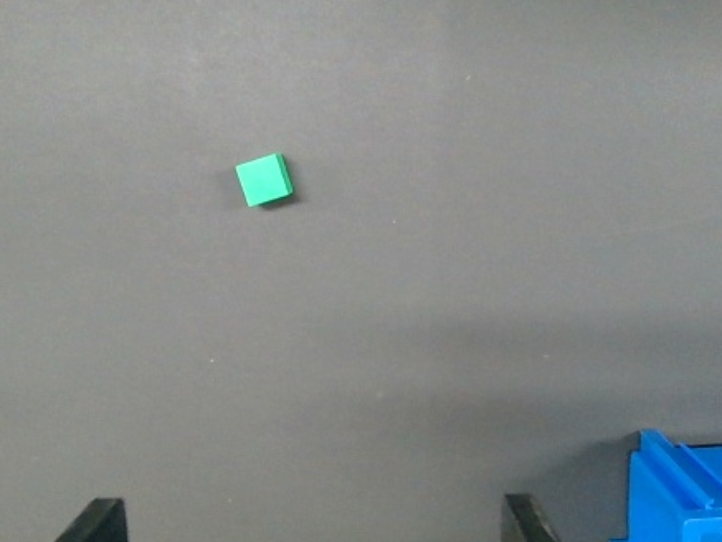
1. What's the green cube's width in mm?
Approximately 41 millimetres.
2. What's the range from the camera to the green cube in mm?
Approximately 527 millimetres.
